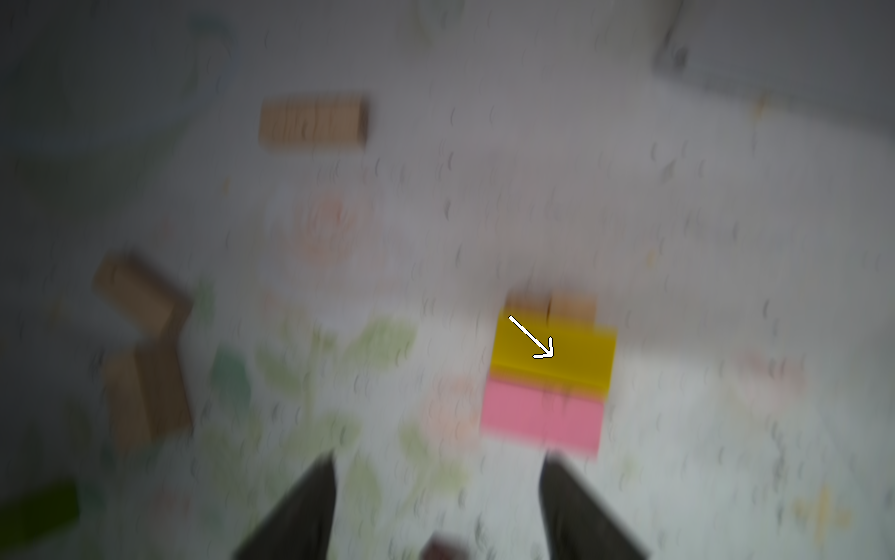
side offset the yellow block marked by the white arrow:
Right 6.0 centimetres
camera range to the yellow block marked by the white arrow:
16.4 centimetres
